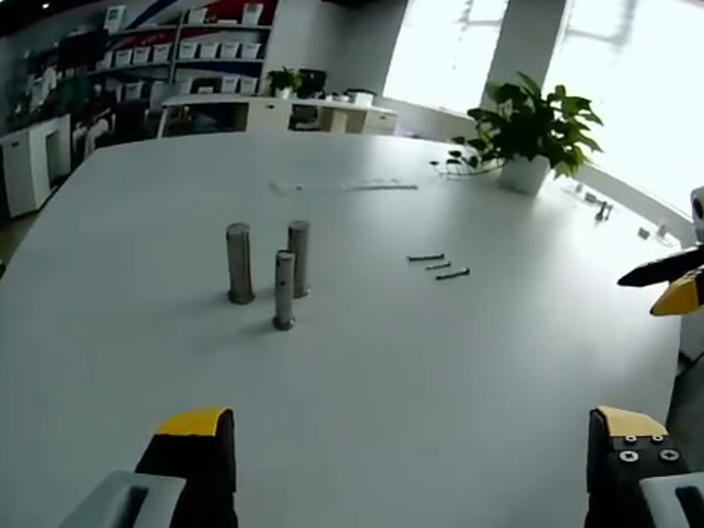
<question>Report the depth difference of the spot at column 615, row 166 with respect to the white pot at column 524, row 177. (in inches) Round it.</question>
<answer>36 inches</answer>
<question>Please identify which of the spot at column 411, row 82 and the spot at column 441, row 456 is nearest the camera.</question>
<answer>the spot at column 441, row 456</answer>
<question>Is the spot at column 608, row 391 located more distant from the camera compared to the spot at column 404, row 141?</question>
<answer>no</answer>
<question>Judge whether the spot at column 319, row 320 lies more than 20 inches away from the camera.</question>
<answer>no</answer>
<question>Compute the depth of the spot at column 396, row 263 in camera coordinates. (in inches) Round it.</question>
<answer>14 inches</answer>
